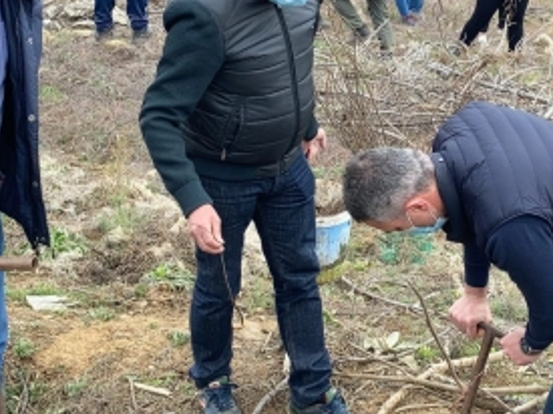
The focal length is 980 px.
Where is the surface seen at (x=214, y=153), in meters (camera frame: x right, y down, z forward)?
(-0.19, -0.16, 3.01)

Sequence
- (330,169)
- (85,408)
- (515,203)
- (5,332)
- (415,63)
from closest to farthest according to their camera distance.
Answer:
1. (515,203)
2. (5,332)
3. (85,408)
4. (330,169)
5. (415,63)

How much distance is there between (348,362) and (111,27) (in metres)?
5.10

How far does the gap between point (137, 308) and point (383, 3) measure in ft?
17.3

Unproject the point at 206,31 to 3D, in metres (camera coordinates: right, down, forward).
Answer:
(-0.20, -0.50, 2.77)

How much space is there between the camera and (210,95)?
293cm

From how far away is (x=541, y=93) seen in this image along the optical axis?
730 centimetres

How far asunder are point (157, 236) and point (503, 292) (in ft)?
5.89

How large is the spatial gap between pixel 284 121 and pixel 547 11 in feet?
37.8

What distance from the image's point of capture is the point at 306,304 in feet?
11.0

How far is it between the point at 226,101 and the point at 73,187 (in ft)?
9.62

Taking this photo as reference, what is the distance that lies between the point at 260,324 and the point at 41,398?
3.38ft

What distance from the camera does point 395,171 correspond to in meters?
2.43

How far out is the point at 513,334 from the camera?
108 inches

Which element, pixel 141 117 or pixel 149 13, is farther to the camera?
pixel 149 13

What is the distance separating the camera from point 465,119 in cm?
255

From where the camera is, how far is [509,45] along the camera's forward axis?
30.9 ft

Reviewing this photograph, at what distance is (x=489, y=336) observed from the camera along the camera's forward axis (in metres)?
2.67

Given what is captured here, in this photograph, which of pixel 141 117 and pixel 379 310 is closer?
pixel 141 117

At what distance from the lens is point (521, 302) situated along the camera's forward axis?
15.7ft

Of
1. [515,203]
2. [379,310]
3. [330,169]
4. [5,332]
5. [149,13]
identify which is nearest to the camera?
[515,203]

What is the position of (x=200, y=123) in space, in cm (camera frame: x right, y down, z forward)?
(-23, -25, 298)

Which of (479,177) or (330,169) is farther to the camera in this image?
(330,169)
